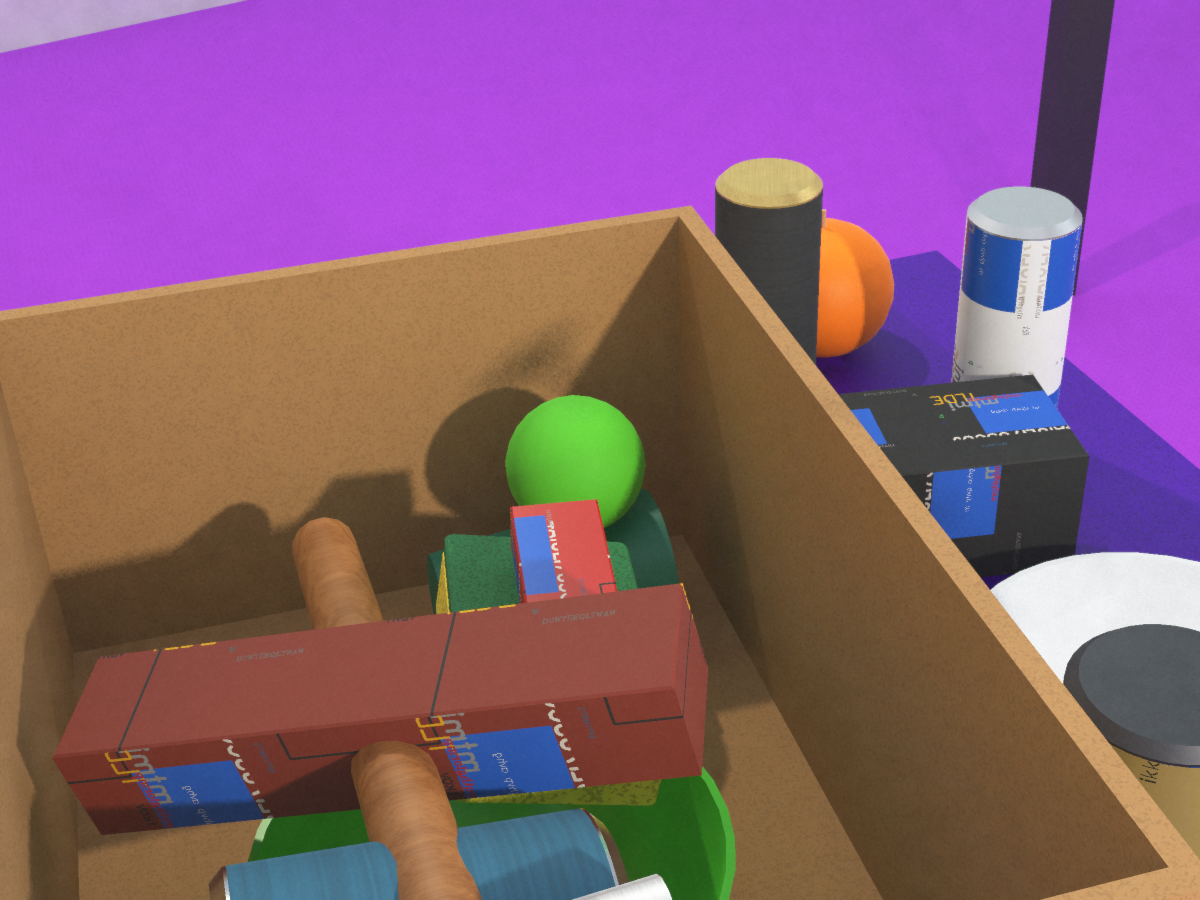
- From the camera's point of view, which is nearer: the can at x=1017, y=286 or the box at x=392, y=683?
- the box
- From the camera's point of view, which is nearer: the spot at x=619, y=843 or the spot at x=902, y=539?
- the spot at x=902, y=539
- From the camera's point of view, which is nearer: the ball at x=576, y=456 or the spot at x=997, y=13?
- the ball at x=576, y=456
